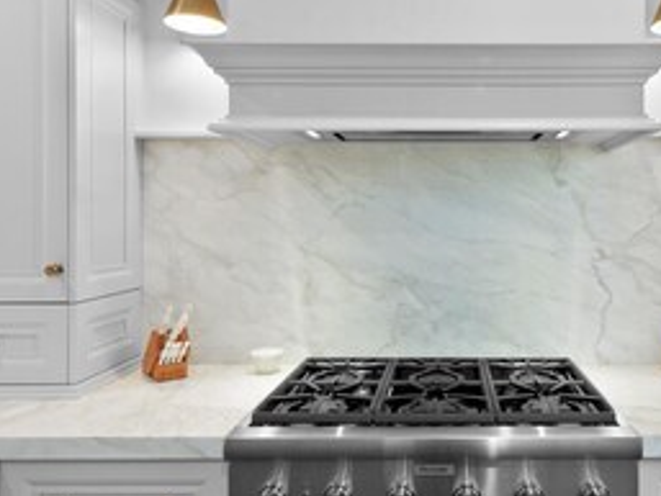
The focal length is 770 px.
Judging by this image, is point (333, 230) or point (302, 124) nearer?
point (302, 124)

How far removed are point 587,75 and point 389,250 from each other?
2.78 ft

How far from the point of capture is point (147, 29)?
2467 millimetres

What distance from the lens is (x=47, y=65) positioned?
2067 mm

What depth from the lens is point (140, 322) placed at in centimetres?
250

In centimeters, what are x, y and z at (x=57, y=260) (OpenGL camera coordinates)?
(-67, -3, -209)

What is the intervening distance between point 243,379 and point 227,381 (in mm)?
49

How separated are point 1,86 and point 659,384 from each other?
189 centimetres

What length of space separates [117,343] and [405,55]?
117cm

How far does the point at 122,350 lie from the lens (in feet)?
7.80

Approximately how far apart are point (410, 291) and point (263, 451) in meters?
0.87

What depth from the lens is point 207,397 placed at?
6.81 feet

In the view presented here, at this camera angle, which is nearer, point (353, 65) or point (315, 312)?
point (353, 65)

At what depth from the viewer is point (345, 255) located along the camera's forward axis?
95.8 inches

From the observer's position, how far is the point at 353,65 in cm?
192

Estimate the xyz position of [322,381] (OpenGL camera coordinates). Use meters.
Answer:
(-0.01, -0.36, -2.10)

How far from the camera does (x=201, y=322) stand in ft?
8.19

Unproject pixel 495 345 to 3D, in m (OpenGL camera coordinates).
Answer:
(0.52, -0.30, -2.36)

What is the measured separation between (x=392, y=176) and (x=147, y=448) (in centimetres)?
110

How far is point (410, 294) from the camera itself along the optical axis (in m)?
2.40
